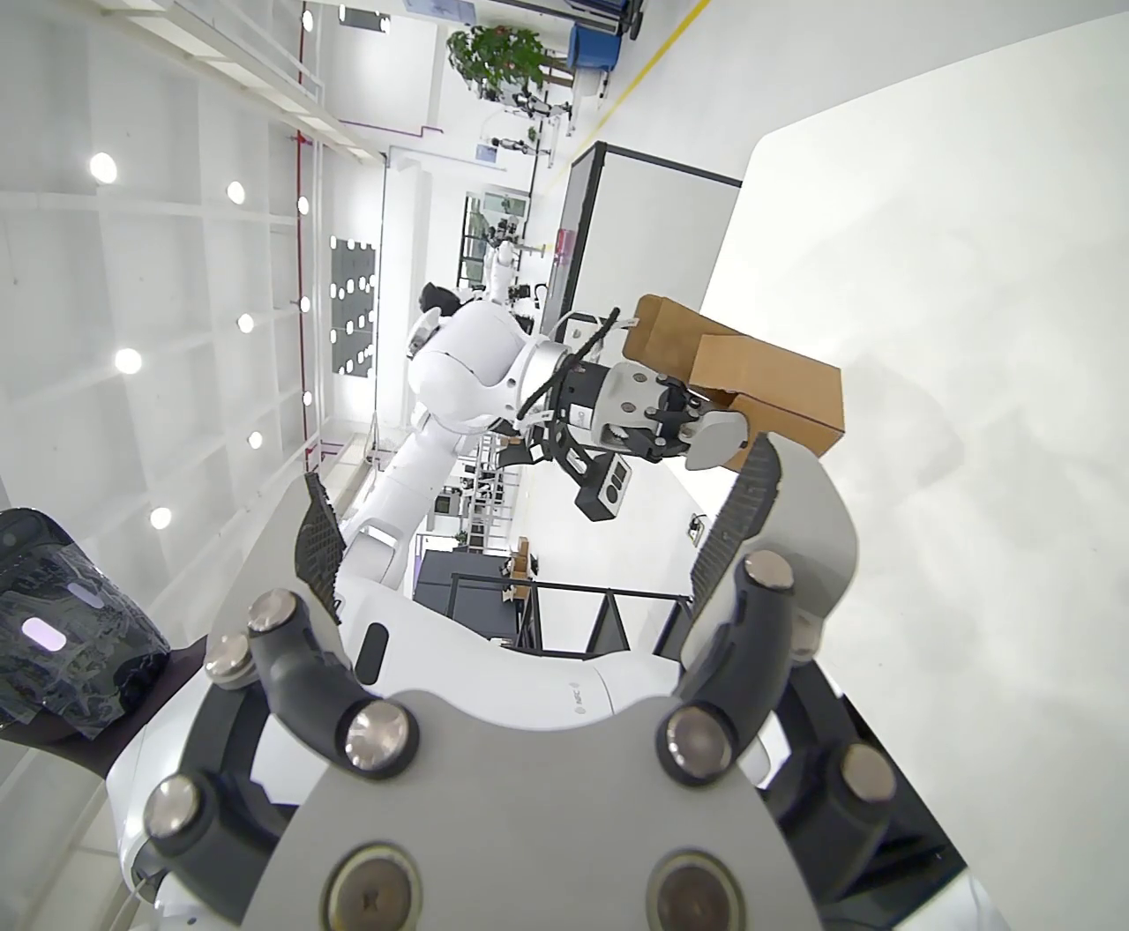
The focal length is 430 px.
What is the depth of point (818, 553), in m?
0.08
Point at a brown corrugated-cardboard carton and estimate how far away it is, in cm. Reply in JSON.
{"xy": [786, 392], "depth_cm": 31.5}
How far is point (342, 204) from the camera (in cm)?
585.8
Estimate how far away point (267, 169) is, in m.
5.07
